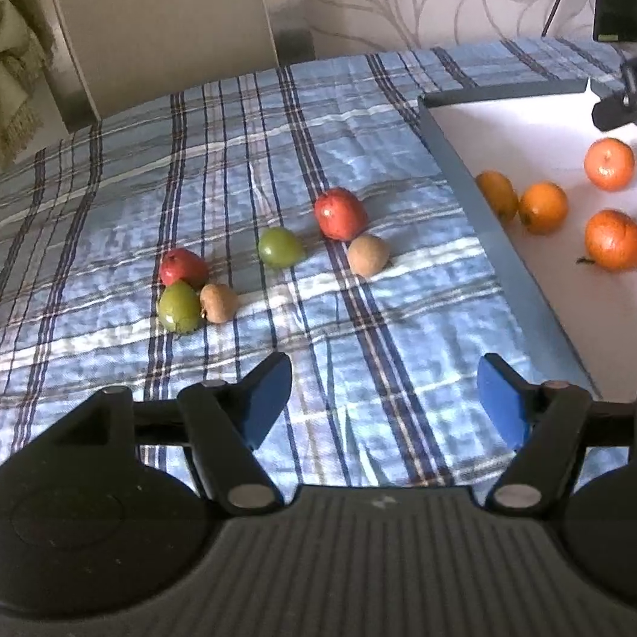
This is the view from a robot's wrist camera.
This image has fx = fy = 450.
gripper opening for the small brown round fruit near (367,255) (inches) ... 0.9
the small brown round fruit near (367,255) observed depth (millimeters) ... 264
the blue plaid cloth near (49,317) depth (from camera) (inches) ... 10.6
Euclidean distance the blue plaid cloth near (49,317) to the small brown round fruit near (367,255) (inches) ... 9.8
